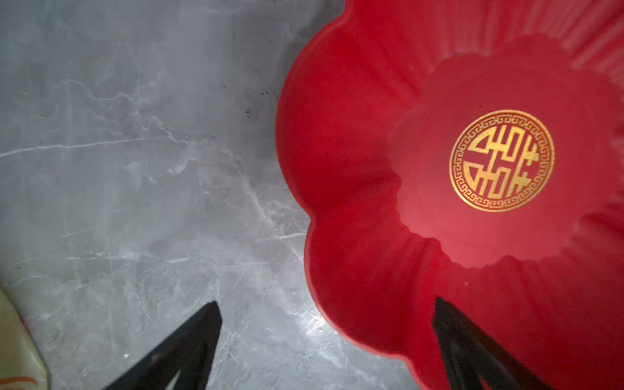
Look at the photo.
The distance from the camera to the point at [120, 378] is 6.0 cm.
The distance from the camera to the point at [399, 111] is 14.0 cm.
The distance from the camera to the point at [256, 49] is 14.9 cm.
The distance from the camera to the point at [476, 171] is 14.1 cm.
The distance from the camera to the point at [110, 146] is 17.9 cm.
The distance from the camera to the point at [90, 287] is 20.9 cm.
